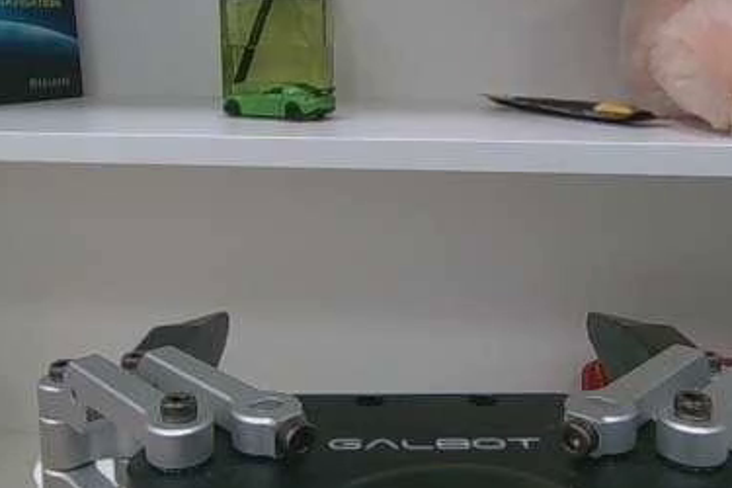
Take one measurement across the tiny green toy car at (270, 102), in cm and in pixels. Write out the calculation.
Actual size ≈ 7.5 cm
Edge pixels: (225, 102), (334, 102)
Size in the image = 334 − 225 = 109 px
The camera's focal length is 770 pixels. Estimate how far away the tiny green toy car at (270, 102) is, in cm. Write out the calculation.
Distance from the camera = focal length × actual size / size in the image = 770 × 7.5 / 109 = 53.0 cm
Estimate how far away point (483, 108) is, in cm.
59.3
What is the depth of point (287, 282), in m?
0.709
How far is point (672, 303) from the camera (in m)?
0.673
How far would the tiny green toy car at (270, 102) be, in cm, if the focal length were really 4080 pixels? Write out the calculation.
Distance from the camera = focal length × actual size / size in the image = 4080 × 7.5 / 109 = 280.7 cm
